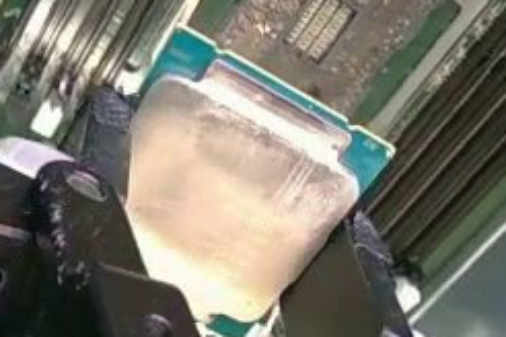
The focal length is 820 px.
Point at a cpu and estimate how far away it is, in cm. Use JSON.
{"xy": [239, 192], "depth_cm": 14.4}
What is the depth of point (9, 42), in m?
0.241
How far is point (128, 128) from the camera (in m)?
0.138
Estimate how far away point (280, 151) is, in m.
0.140
